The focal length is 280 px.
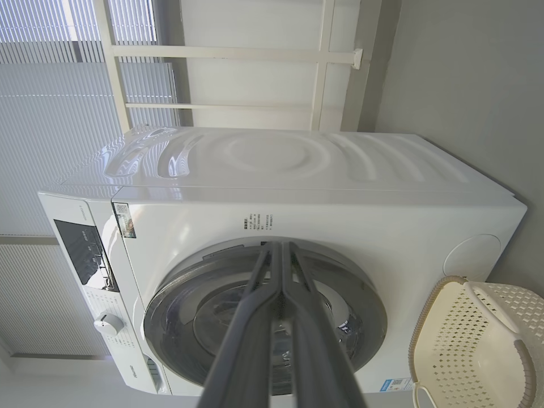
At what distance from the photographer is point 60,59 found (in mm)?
1026

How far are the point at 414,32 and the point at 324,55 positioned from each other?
308 millimetres

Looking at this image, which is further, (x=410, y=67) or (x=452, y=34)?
(x=410, y=67)

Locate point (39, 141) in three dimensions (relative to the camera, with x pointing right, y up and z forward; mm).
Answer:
(-985, 266, 1161)

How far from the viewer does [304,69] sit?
3.556ft

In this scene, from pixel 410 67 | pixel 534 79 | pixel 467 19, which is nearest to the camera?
pixel 534 79

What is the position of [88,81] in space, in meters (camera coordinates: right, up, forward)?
(-0.711, 0.475, 1.062)

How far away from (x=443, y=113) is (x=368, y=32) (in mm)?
496

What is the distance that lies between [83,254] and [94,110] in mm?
890

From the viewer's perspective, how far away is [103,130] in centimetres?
114.8

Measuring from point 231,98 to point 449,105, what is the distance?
0.75 metres

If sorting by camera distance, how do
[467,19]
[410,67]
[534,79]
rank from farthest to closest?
1. [410,67]
2. [467,19]
3. [534,79]

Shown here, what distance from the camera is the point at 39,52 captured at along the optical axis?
1.01m

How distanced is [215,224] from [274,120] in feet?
2.66

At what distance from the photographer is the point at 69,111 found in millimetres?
1113

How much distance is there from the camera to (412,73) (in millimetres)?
883

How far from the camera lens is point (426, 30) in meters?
0.81

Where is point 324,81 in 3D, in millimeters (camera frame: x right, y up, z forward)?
(209, 481, 1089)

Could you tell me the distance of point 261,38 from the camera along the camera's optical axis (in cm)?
99.8

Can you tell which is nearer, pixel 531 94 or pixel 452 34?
pixel 531 94

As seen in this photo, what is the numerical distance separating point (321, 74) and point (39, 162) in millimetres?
1259

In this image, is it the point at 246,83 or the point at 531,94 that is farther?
the point at 246,83

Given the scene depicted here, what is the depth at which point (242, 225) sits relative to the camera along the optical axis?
42.3 cm
